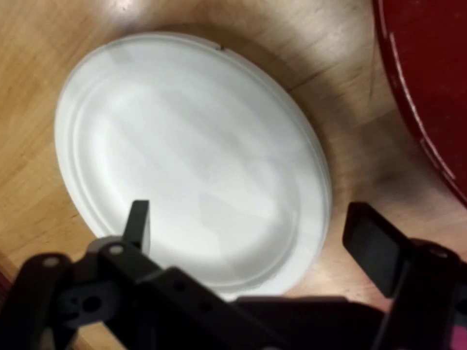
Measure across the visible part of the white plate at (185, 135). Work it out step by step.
Real size ≈ 14.2 cm
Edge pixels: (61, 94), (328, 222)
Apparent size = √((328 − 61)² + (222 − 94)²) = 296 px
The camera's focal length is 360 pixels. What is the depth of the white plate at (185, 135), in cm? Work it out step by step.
Depth = focal length × real size / apparent size = 360 × 14.2 / 296 = 17.3 cm
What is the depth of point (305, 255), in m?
0.160
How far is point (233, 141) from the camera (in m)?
0.164
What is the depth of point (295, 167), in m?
0.145
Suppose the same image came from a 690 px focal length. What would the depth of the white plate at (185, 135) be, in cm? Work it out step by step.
Depth = focal length × real size / apparent size = 690 × 14.2 / 296 = 33.1 cm
